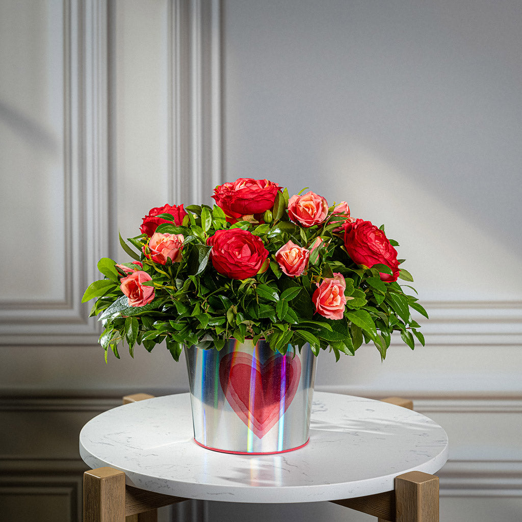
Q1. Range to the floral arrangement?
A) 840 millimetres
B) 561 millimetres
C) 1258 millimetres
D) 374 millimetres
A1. A) 840 millimetres

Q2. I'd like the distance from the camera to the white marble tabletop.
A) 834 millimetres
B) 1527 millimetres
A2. A) 834 millimetres

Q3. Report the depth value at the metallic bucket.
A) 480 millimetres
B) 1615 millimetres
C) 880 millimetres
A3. C) 880 millimetres

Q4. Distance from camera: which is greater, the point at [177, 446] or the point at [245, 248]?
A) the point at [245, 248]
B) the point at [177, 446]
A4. B) the point at [177, 446]

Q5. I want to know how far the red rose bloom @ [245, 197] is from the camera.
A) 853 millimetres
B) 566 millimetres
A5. A) 853 millimetres

